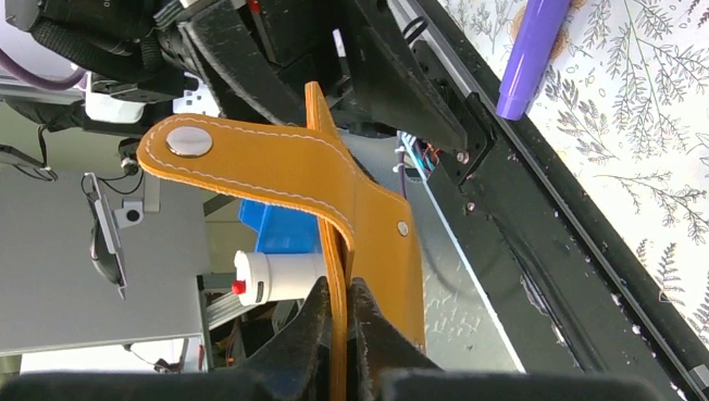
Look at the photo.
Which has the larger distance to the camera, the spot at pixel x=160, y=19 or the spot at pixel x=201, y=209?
The spot at pixel x=201, y=209.
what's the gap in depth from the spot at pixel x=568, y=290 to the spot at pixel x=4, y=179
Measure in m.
Around 2.096 meters.
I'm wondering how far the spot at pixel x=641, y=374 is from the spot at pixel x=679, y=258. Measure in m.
Around 0.093 meters.
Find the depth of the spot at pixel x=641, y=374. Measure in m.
Around 0.348 meters.
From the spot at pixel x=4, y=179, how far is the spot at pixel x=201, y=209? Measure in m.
Around 1.053 meters.
